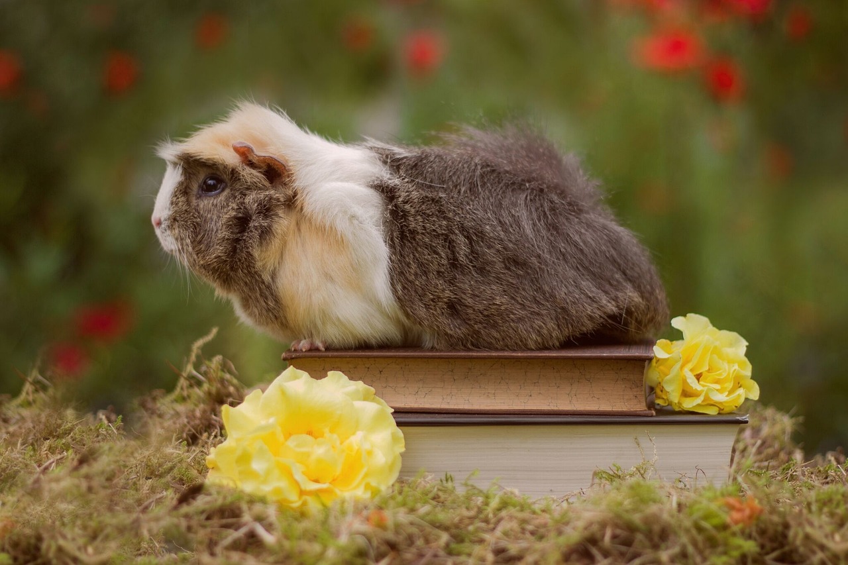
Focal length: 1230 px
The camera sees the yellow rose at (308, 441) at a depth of 54.9 cm.
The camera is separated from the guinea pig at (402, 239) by 60.7 cm.
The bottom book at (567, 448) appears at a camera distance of 59.2 cm.
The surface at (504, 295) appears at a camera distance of 60.2 cm.
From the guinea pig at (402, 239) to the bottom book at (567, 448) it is 13.0 cm.
